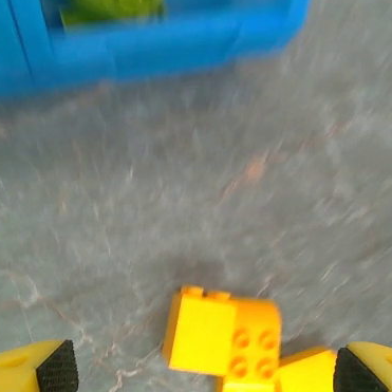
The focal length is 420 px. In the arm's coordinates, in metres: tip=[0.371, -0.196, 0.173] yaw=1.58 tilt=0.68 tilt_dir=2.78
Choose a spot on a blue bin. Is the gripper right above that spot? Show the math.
Blue bin: at (175, 41)
Where the gripper would land: (133, 312)
Error right in the picture ~ 0.014 m
Error up in the picture ~ 0.145 m
Picture right, in the arm's axes = (cos(yaw), sin(yaw)) = (cos(1.58), sin(1.58)) = (-0.009, 1.000)
Picture up, in the arm's axes = (-sin(yaw), cos(yaw)) = (-1.000, -0.009)
Move = error right * picture right + error up * picture up = 0.014 * (-0.009, 1.000) + 0.145 * (-1.000, -0.009) = (-0.145, 0.013) m
Target = tip + move = (0.371, -0.196) + (-0.145, 0.013) = (0.226, -0.183) m
Length of the move = sqrt((-0.145)**2 + 0.013**2) = 0.146 m
Lined up (within 0.02 m)? 0.146 >= 0.02, so no
